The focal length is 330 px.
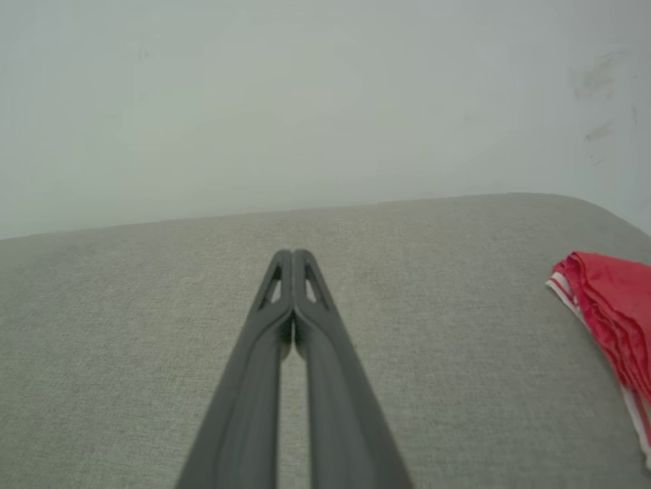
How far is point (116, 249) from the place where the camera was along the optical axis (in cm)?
42.7

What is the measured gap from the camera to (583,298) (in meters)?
0.255

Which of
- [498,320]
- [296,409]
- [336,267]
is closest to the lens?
[296,409]

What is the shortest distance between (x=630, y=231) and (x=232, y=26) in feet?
1.965

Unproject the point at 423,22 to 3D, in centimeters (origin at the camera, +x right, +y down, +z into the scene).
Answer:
(14.7, -33.5, 50.7)

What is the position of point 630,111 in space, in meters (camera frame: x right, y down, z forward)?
(0.486, -0.212, 0.557)

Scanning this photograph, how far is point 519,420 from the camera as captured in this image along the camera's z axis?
20.3cm

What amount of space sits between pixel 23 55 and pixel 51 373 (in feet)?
2.137

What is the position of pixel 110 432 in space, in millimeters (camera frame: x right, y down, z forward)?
(-143, 126, 205)

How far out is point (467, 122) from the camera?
1.899ft

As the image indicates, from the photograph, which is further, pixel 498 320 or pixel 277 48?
pixel 277 48

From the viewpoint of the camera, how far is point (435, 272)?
12.55 inches

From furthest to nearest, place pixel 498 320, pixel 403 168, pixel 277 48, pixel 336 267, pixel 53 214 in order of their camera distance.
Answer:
pixel 53 214, pixel 403 168, pixel 277 48, pixel 336 267, pixel 498 320

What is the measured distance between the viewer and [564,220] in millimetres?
394

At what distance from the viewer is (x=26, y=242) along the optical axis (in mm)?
533

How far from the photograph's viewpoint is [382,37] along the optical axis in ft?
1.704

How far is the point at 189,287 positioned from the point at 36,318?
0.165m

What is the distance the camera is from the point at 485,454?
18.9 cm

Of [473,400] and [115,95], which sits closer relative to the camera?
[473,400]

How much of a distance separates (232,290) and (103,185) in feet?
1.846

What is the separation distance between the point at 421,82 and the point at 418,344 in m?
0.458

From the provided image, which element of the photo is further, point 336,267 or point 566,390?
point 336,267

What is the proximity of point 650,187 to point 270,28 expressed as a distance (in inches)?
28.00
